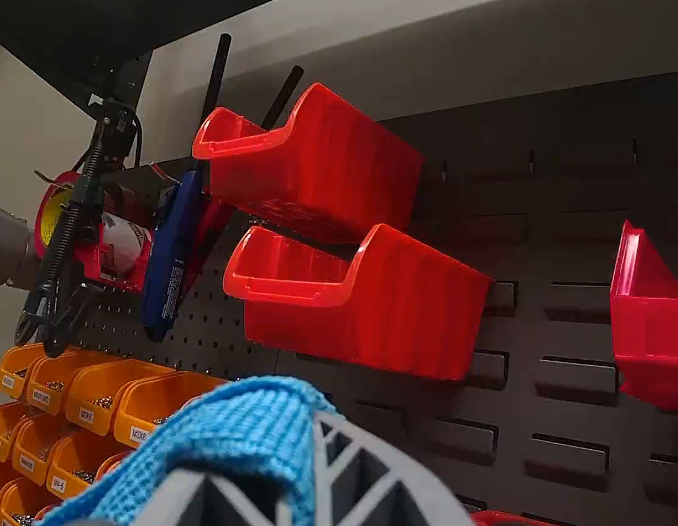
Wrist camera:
Is the point at (438, 200) nearer to the camera than the point at (258, 28), or the other way round?
Answer:
The point at (438, 200).
If you measured from the camera, would the point at (496, 411) or the point at (396, 188) be closer?
Answer:
The point at (496, 411).
Depth order question: does the point at (622, 308) come after the point at (586, 129) going away from the camera? Yes or no?
Answer:
No.
Given 20 in, is the point at (89, 30) nearer the camera than that? Yes or no?
Answer:
No.
Estimate, in the real 3D scene, the distance from the point at (258, 28) to the point at (622, 308).
Answer:
~32.2 in.
